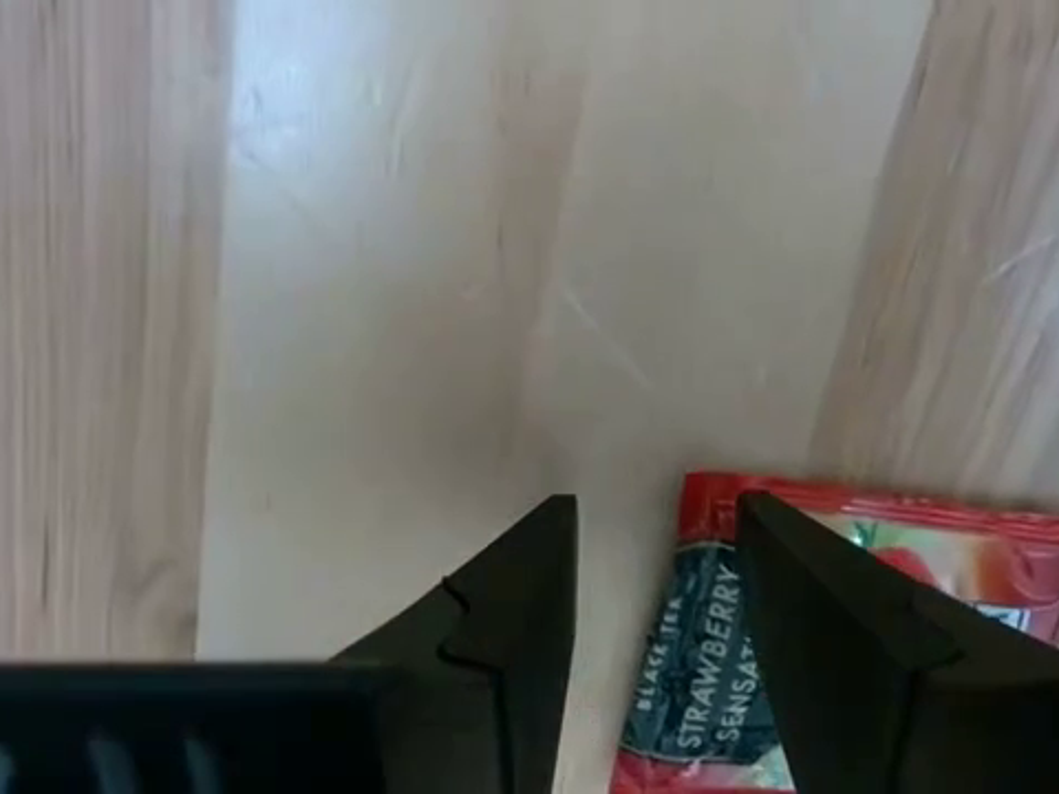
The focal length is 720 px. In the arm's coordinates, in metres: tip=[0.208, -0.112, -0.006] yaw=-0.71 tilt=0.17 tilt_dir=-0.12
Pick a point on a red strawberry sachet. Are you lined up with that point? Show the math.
Red strawberry sachet: at (713, 671)
Where the gripper would land: (655, 514)
Error right in the picture ≈ 0.009 m
Error up in the picture ≈ -0.028 m
Picture right, in the arm's axes = (cos(yaw), sin(yaw)) = (cos(-0.71), sin(-0.71)) = (0.758, -0.652)
Picture up, in the arm's axes = (-sin(yaw), cos(yaw)) = (0.652, 0.758)
Move = error right · picture right + error up · picture up = 0.009 · (0.758, -0.652) + (-0.028) · (0.652, 0.758) = (-0.011, -0.027) m
New position = tip + move = (0.208, -0.112) + (-0.011, -0.027) = (0.197, -0.139) m
Distance to move = √((-0.011)² + (-0.027)²) = 0.029 m
Lined up (within 0.02 m)? 0.029 ≥ 0.02, so no
